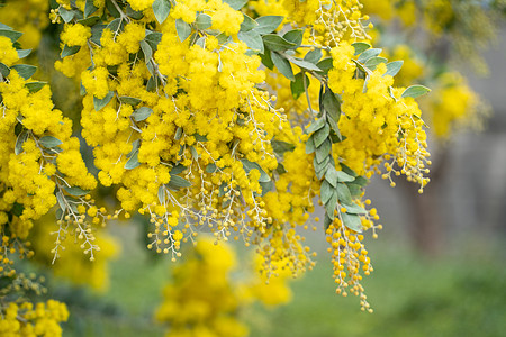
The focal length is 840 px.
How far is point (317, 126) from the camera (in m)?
0.668
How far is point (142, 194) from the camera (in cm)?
65.2
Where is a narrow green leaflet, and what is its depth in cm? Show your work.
Pixel: (304, 63)
Edge pixels: (287, 56), (321, 70)
Span in the image = sqrt((321 - 287)**2 + (70 - 56)**2) = 37 px
Real span ~ 2.9 cm
Depth = focal length * real span / span in the image = 840 * 2.9 / 37 = 65.8 cm
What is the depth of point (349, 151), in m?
0.699
